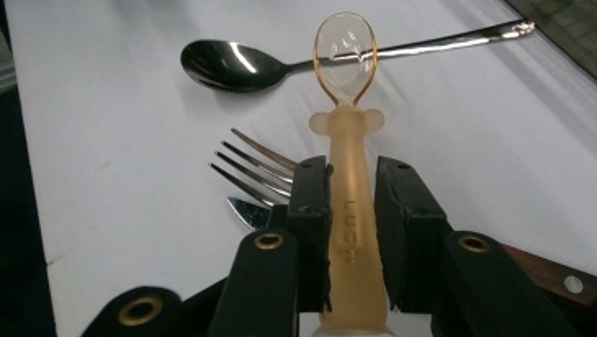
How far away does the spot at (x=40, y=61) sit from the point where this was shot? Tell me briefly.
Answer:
About 205 mm.
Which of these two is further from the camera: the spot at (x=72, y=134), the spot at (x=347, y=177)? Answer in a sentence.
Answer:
The spot at (x=72, y=134) is the farther one.
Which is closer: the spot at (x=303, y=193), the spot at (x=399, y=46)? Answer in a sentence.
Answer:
The spot at (x=303, y=193) is in front.
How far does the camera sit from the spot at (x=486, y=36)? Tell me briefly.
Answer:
About 183 mm.
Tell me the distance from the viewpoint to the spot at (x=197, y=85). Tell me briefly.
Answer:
187 mm or so.
